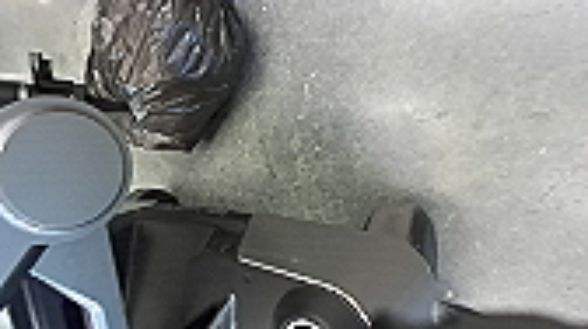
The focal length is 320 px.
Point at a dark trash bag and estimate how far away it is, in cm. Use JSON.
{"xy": [166, 61], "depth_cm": 47.9}
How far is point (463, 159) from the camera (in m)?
0.43
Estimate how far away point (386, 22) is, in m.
0.47
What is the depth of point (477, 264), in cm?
43.5
